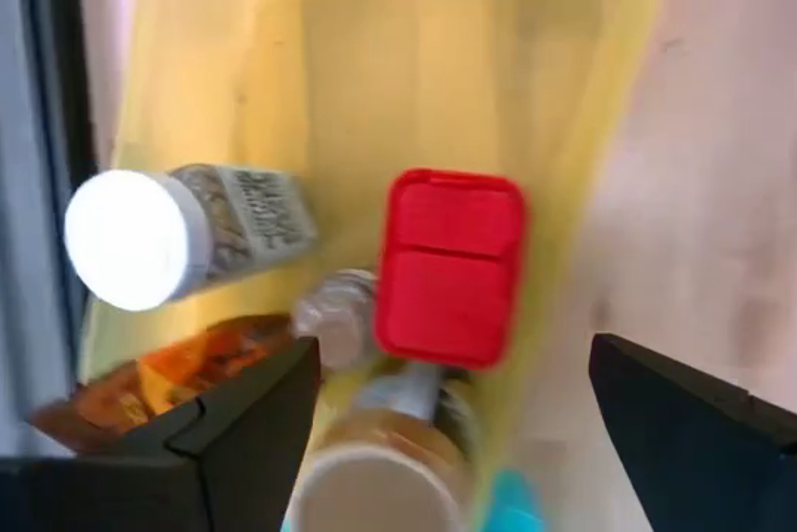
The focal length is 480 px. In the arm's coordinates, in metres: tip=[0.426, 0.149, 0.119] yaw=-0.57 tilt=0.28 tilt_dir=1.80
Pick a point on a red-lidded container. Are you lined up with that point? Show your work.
Red-lidded container: at (452, 266)
Where the gripper would land: (473, 306)
Error right in the image ≈ -0.007 m
Error up in the image ≈ 0.012 m
Image right, in the arm's axes = (cos(yaw), sin(yaw)) = (cos(-0.57), sin(-0.57)) = (0.842, -0.540)
Image up, in the arm's axes = (-sin(yaw), cos(yaw)) = (0.540, 0.842)
Move = error right * image right + error up * image up = -0.007 * (0.842, -0.540) + 0.012 * (0.540, 0.842) = (0.001, 0.014) m
Target = tip + move = (0.426, 0.149) + (0.001, 0.014) = (0.427, 0.163) m
Length of the move = sqrt(0.001^2 + 0.014^2) = 0.014 m
Lined up (within 0.02 m)? 0.014 < 0.02, so yes
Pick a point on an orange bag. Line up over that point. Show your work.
Orange bag: at (158, 376)
Where the gripper would land: (473, 306)
Error right in the image ≈ -0.122 m
Error up in the image ≈ -0.033 m
Image right, in the arm's axes = (cos(yaw), sin(yaw)) = (cos(-0.57), sin(-0.57)) = (0.842, -0.540)
Image up, in the arm's axes = (-sin(yaw), cos(yaw)) = (0.540, 0.842)
Move = error right * image right + error up * image up = -0.122 * (0.842, -0.540) + (-0.033) * (0.540, 0.842) = (-0.121, 0.038) m
Target = tip + move = (0.426, 0.149) + (-0.121, 0.038) = (0.305, 0.187) m
Length of the move = sqrt((-0.121)^2 + 0.038^2) = 0.127 m
Lined up before the move (within 0.02 m)? 0.127 >= 0.02, so no
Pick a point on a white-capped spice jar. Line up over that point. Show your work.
White-capped spice jar: at (158, 238)
Where the gripper would land: (473, 306)
Error right in the image ≈ -0.093 m
Error up in the image ≈ 0.023 m
Image right, in the arm's axes = (cos(yaw), sin(yaw)) = (cos(-0.57), sin(-0.57)) = (0.842, -0.540)
Image up, in the arm's axes = (-sin(yaw), cos(yaw)) = (0.540, 0.842)
Move = error right * image right + error up * image up = -0.093 * (0.842, -0.540) + 0.023 * (0.540, 0.842) = (-0.066, 0.070) m
Target = tip + move = (0.426, 0.149) + (-0.066, 0.070) = (0.360, 0.219) m
Length of the move = sqrt((-0.066)^2 + 0.070^2) = 0.096 m
Lined up before the move (within 0.02 m)? 0.096 >= 0.02, so no
